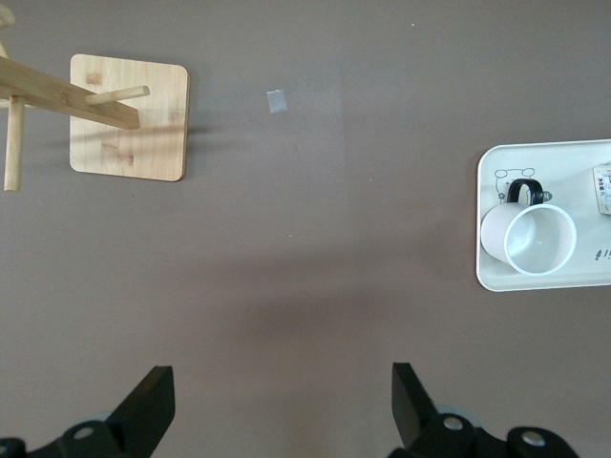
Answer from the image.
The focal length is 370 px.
Question: Let me check the distance from the cup at x=530, y=239 to the spot at x=294, y=408.
(a) 0.84 m (b) 0.45 m
Answer: (b)

Question: Estimate depth: the spot at x=344, y=321.
(a) 3.20 m (b) 1.02 m (c) 0.57 m (d) 1.80 m
Answer: (c)

Question: Are the camera and the cup at x=530, y=239 separated by more than 0.3 m?
(a) No (b) Yes
Answer: (b)

